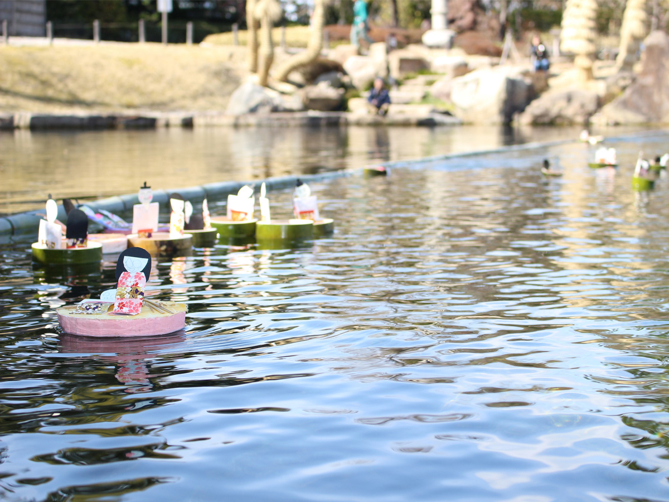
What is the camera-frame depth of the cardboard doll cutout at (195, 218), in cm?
961.7
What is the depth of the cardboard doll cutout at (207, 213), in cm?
968.8
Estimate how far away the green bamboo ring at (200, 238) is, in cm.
950.8
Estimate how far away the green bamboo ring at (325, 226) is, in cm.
1012.5
